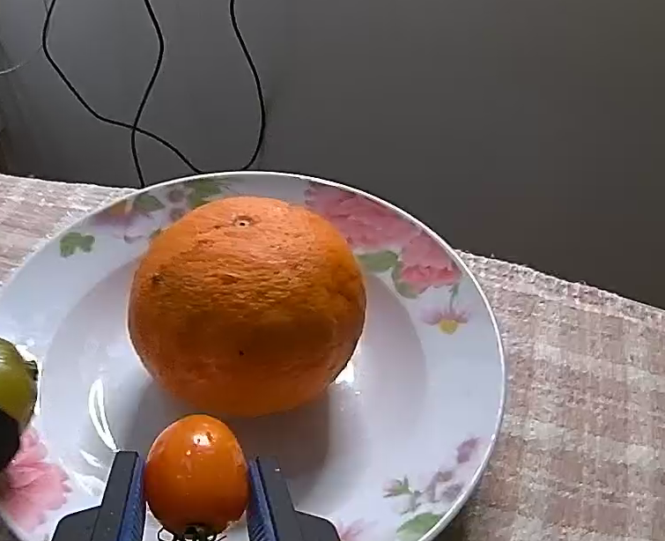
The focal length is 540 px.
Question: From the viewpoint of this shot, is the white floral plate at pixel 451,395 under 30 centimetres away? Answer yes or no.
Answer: Yes.

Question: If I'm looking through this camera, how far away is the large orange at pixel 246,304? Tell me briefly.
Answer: 13.7 centimetres from the camera.

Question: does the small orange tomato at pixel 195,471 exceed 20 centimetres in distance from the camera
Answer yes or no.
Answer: No.

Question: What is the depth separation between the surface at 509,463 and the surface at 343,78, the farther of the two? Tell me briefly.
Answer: Estimated 33.3 centimetres.

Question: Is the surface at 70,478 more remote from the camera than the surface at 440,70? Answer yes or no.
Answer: No.

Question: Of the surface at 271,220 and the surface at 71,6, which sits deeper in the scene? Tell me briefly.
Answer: The more distant is the surface at 71,6.

